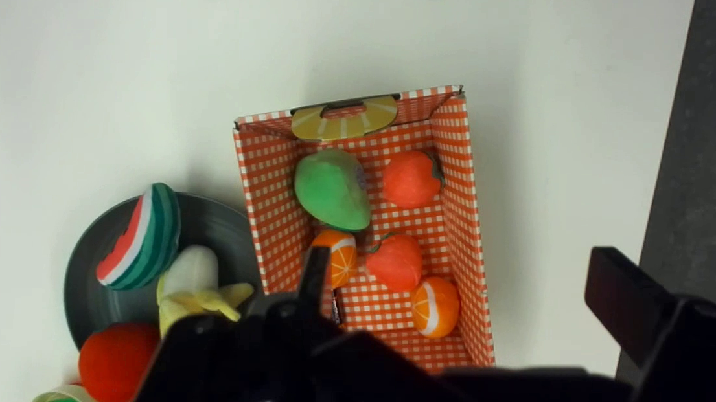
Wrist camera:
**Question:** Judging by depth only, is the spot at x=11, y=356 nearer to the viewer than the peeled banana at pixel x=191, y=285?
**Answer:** no

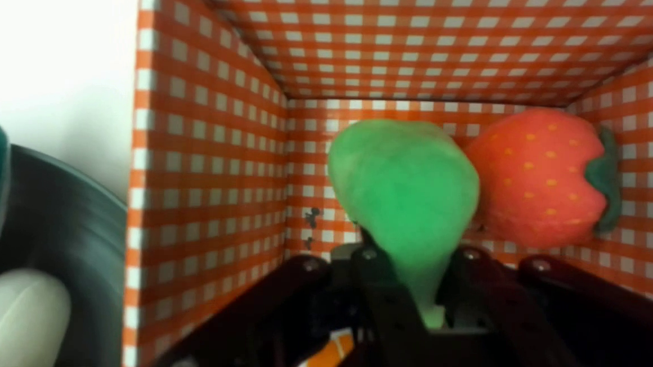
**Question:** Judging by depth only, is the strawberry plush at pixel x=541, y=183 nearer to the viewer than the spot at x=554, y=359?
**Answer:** no

